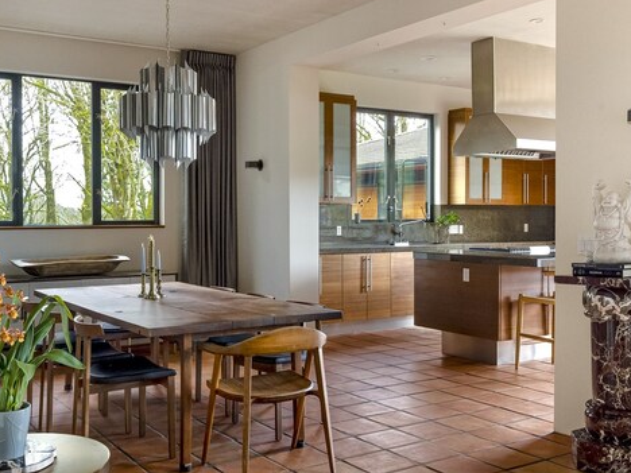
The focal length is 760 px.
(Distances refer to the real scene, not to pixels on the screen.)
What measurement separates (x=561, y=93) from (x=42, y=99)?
4.51 m

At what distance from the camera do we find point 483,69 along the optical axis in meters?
6.35

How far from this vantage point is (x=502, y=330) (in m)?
5.80

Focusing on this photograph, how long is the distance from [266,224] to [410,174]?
228cm

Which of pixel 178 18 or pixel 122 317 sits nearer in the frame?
pixel 122 317

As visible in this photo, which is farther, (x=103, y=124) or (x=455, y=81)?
(x=455, y=81)

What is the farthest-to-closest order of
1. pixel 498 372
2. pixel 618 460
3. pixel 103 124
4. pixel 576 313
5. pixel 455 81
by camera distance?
1. pixel 455 81
2. pixel 103 124
3. pixel 498 372
4. pixel 576 313
5. pixel 618 460

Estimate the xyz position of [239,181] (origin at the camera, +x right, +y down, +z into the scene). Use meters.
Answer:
(-0.75, -0.54, 7.41)

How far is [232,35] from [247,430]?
424cm

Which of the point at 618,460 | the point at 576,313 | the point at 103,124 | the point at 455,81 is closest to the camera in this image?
the point at 618,460

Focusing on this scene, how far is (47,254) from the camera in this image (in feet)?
21.7

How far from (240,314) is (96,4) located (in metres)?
3.07

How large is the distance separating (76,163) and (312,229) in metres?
2.20

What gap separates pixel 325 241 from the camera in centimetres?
806

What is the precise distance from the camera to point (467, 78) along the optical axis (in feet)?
27.2

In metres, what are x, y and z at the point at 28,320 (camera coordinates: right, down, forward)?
(-0.85, 0.25, 2.27)

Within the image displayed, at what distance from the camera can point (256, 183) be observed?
719 centimetres

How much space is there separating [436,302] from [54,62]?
3877 millimetres

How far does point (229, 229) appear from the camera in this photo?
288 inches

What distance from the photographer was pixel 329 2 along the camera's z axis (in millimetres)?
5629

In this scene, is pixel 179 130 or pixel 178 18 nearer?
pixel 179 130

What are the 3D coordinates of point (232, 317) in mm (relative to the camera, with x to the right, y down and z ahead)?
(-405, 395, 3704)

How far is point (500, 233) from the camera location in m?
9.43
